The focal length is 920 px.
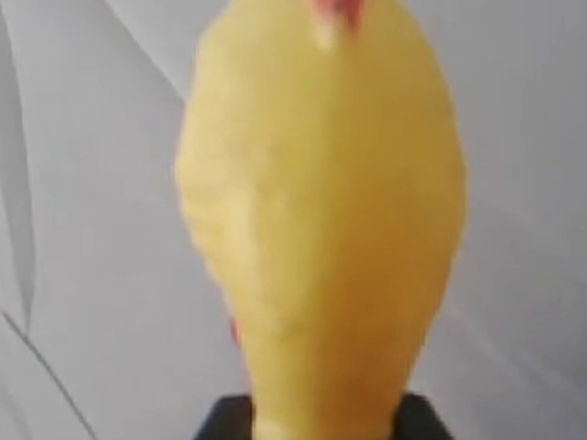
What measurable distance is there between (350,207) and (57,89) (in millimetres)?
321

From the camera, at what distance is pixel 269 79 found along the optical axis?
0.323ft

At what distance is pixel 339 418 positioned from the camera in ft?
0.330

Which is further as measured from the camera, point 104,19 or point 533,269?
point 533,269

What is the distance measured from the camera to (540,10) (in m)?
0.338

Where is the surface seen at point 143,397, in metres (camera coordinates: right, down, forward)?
(-0.079, 0.094, 0.494)

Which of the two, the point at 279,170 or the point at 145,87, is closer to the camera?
the point at 279,170

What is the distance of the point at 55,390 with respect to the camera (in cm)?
50.2

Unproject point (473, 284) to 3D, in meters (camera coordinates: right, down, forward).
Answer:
(0.081, 0.029, 0.417)

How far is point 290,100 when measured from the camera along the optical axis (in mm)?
97

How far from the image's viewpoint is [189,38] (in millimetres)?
370

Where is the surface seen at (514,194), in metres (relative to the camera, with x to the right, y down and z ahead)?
(0.093, -0.011, 0.386)

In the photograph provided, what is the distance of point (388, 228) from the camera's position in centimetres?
9.8

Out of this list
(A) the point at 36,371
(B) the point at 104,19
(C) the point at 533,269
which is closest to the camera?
(B) the point at 104,19

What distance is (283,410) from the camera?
0.333 feet

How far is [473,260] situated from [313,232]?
0.323 metres

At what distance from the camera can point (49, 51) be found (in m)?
0.385

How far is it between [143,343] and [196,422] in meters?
0.058

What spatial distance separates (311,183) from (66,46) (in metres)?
0.309

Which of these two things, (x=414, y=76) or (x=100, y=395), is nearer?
(x=414, y=76)

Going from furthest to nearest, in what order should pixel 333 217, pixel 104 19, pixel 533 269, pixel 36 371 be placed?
pixel 36 371 → pixel 533 269 → pixel 104 19 → pixel 333 217

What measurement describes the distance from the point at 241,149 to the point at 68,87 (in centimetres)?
31.2
